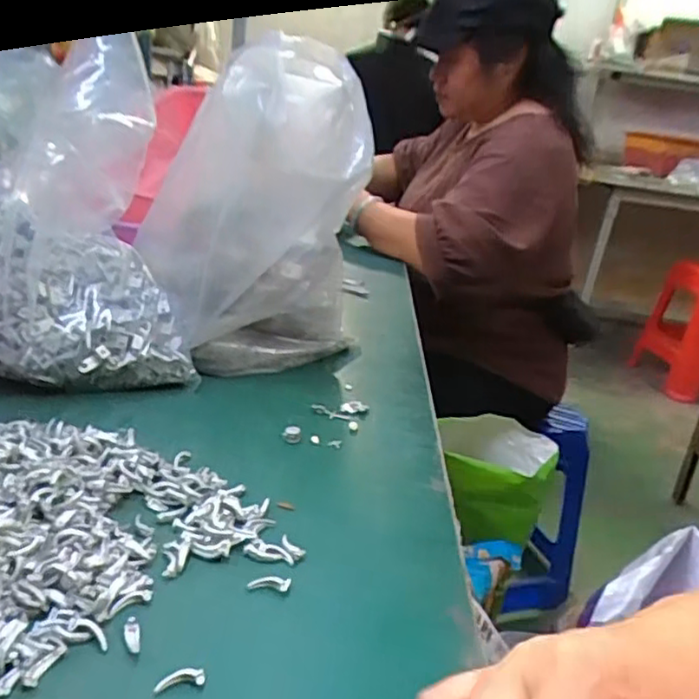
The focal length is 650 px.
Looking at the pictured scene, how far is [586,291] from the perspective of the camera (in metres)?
2.04

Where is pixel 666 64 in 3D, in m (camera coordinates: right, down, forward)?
(0.811, -0.729, 1.662)

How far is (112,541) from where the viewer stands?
13.05 inches

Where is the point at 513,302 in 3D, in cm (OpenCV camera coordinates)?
(25.9, -7.5, 102.5)

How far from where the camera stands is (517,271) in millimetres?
977

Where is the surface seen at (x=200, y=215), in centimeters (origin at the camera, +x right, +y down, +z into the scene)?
(-12.4, -11.2, 54.3)

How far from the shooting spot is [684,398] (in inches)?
84.44

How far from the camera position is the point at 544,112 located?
0.91 metres

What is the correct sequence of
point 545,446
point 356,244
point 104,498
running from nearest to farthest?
point 104,498
point 545,446
point 356,244

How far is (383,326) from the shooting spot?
0.69m

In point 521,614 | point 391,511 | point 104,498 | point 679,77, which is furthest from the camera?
point 679,77

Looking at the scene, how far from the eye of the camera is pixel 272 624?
302 mm

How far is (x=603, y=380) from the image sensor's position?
2235 millimetres

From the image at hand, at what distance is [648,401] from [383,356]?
187.2cm

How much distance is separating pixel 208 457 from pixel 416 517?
13.9 centimetres

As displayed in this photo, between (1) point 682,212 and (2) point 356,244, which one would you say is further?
(1) point 682,212

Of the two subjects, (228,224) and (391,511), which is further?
(228,224)

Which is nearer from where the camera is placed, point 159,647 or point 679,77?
point 159,647

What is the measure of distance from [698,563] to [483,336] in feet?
1.48

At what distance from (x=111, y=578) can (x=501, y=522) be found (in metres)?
0.48

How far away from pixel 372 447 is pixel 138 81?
32.3 centimetres

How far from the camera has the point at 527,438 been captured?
2.333 feet

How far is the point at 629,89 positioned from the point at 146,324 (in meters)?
1.64
